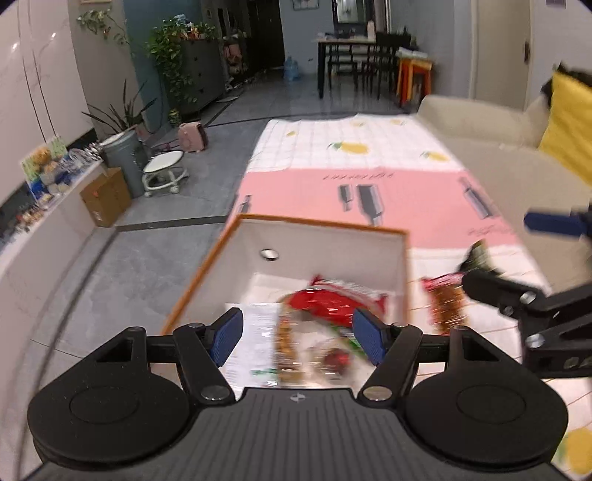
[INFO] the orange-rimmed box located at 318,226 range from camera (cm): 33
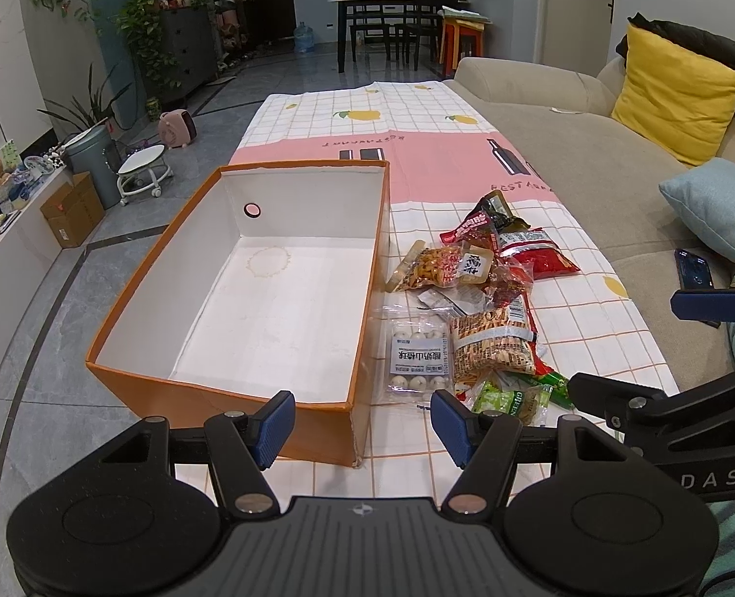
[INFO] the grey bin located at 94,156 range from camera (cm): 124
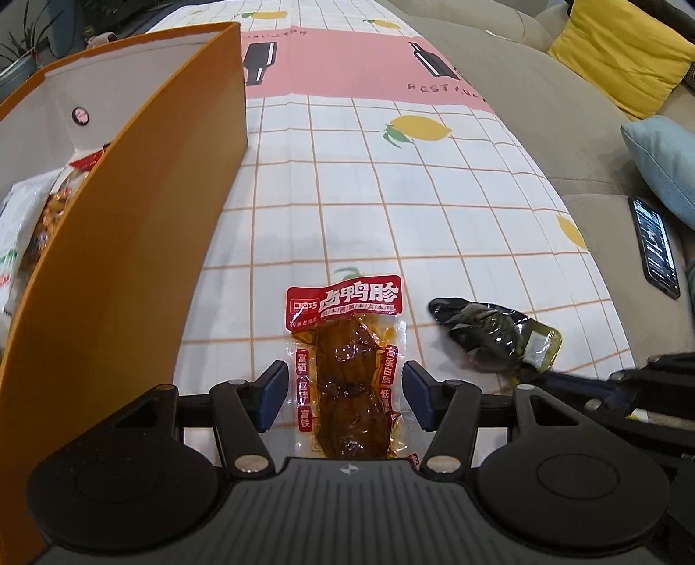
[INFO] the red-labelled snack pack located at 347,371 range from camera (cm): 15
